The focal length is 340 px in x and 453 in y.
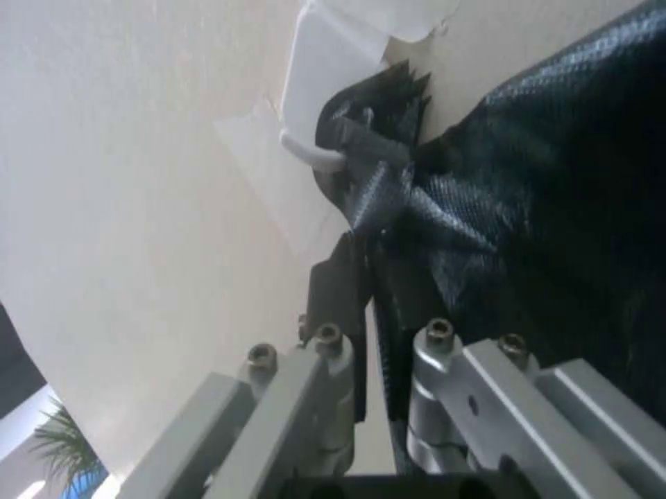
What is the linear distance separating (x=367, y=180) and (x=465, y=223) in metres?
0.037

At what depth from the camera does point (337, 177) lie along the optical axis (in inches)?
5.20

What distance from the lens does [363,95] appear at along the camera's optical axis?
0.131 meters

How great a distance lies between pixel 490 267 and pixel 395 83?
62 millimetres

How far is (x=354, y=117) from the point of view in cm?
13.0

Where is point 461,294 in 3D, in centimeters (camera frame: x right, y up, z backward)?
(4.7, -1.3, -12.5)

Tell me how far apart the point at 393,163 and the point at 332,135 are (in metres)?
0.025

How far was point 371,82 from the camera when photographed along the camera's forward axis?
13.1 cm

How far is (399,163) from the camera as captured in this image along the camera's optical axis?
4.87 inches

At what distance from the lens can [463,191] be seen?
11.6 centimetres

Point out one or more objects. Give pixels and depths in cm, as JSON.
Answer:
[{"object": "white hook", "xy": [316, 154], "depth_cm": 12.4}]

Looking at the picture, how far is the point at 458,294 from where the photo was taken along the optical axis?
12.5cm

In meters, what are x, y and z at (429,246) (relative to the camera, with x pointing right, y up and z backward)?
(0.036, 0.000, -0.127)

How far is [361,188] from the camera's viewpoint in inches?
5.09

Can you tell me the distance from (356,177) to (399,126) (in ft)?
0.072
